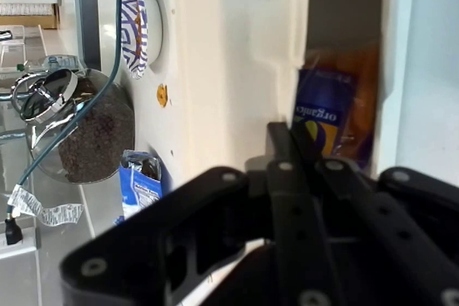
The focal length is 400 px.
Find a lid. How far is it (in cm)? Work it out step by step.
Location: (52, 96)
Edges: (21, 118), (75, 75)
Span in pixels = √((75 - 21)² + (118 - 75)²) = 69 px
Real span ≈ 13.5 cm
Depth = focal length · real span / span in pixels = 400 · 13.5 / 69 = 78.3 cm
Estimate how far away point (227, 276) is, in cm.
8.6
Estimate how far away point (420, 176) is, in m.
0.12
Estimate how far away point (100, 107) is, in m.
0.76
